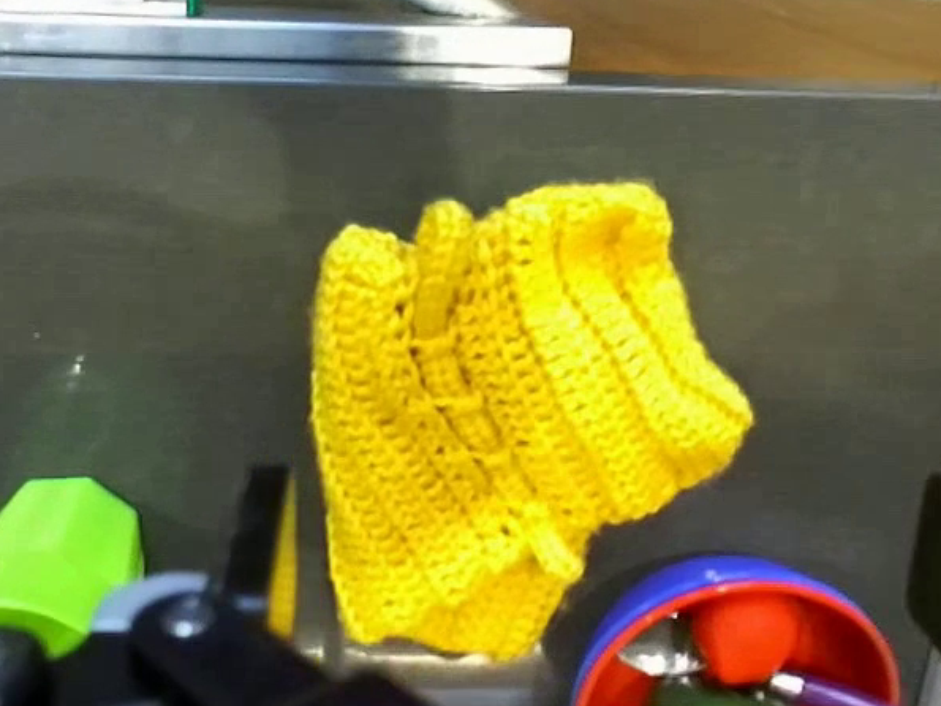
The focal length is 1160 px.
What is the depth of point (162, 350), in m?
0.47
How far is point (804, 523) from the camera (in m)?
0.52
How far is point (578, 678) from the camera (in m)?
0.49
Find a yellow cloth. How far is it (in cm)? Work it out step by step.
Pixel: (525, 401)
Edges: (316, 447), (744, 396)
Apparent size = sqrt((744 - 316)^2 + (447 - 396)^2) = 431 px
Real size: about 16.8 cm
Depth = focal length * real size / apparent size = 1160 * 16.8 / 431 = 45.2 cm
